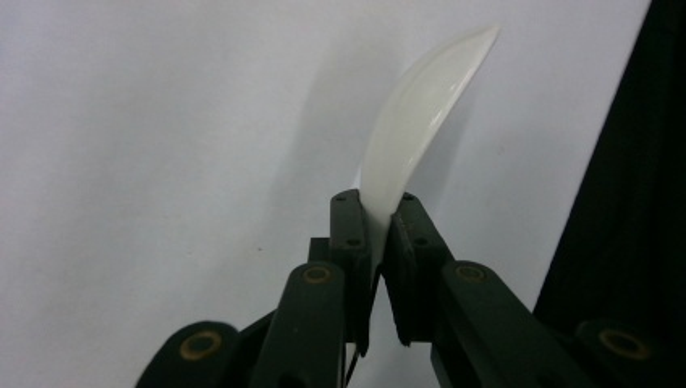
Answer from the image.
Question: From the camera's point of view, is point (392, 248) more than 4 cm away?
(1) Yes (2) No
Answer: 1

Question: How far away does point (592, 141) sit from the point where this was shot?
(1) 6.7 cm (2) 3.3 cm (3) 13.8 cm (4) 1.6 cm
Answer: 3

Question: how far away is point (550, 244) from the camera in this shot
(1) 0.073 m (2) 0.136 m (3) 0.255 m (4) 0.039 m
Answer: 2

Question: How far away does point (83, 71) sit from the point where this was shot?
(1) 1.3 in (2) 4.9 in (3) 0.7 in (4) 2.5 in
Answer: 2

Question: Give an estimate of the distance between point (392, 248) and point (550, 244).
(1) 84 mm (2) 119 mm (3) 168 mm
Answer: 1

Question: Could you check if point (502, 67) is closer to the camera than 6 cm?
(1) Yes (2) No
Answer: 2

